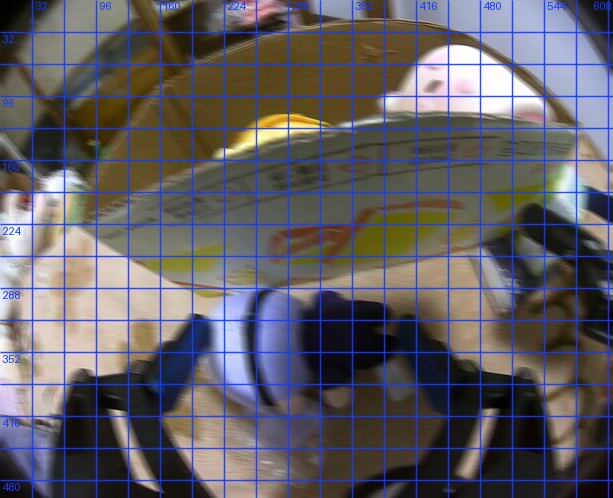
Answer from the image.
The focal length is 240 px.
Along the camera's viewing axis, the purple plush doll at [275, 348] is ninety-eight millimetres out.
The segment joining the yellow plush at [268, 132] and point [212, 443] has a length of two hundred one millimetres.
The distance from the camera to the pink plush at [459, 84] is fifty-five millimetres.
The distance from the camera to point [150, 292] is one hundred seventy-nine millimetres.
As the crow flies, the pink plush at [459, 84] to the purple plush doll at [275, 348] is one hundred thirty-one millimetres.
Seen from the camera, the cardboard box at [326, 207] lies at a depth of eighty millimetres.
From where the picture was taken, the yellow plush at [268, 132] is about one hundred ten millimetres away.
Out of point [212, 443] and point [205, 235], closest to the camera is point [205, 235].
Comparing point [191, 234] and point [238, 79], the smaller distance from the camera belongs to point [191, 234].
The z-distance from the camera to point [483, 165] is sixty-two millimetres.
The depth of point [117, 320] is one hundred seventy-six millimetres.
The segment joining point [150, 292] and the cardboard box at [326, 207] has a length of one hundred eighty-three millimetres.
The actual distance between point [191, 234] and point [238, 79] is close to one hundred forty millimetres.
